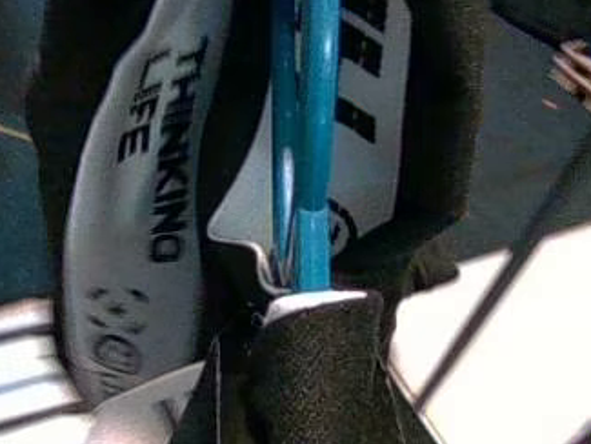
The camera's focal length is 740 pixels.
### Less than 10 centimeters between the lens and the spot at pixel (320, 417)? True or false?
True.

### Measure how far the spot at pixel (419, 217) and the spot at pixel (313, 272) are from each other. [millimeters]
38 millimeters.

